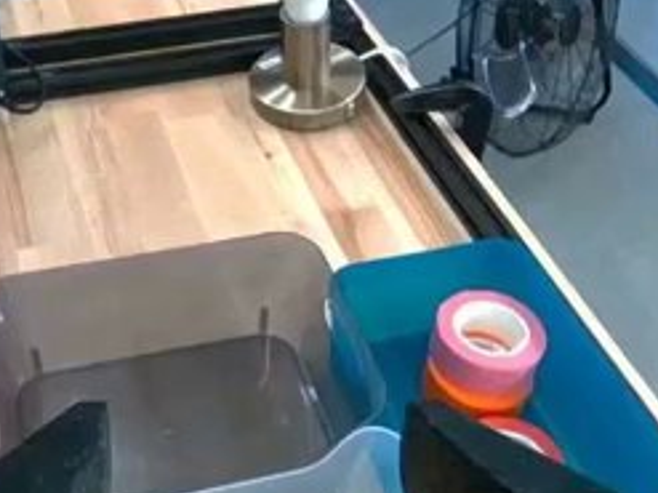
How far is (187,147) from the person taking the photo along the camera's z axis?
0.69 meters

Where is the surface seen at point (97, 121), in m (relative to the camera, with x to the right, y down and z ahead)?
(-0.193, -0.104, 0.697)

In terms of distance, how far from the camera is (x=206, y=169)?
0.67 m

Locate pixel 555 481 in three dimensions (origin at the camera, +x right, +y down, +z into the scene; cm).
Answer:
(2.1, 2.2, 8.5)

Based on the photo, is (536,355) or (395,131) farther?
(395,131)

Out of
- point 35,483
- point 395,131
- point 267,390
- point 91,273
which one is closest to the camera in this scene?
point 35,483

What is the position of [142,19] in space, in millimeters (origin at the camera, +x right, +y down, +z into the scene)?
(-178, -215, 806)

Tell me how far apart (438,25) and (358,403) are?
2.15 meters

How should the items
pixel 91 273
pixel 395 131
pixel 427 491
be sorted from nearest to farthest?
pixel 427 491 < pixel 91 273 < pixel 395 131

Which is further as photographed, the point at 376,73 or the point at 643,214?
the point at 643,214

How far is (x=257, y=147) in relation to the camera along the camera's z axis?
695mm

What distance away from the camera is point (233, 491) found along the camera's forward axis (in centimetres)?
42.2

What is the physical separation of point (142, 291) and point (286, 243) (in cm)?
8.9

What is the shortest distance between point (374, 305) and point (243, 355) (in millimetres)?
87

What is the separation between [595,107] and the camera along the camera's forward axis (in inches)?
87.12

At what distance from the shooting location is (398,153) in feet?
2.32

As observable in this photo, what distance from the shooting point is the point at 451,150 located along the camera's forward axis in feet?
2.28

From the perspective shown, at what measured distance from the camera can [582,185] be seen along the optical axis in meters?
2.12

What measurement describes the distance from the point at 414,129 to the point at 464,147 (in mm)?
43

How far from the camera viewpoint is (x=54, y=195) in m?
0.63

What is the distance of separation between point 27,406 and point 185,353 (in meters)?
0.10

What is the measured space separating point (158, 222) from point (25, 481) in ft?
1.82
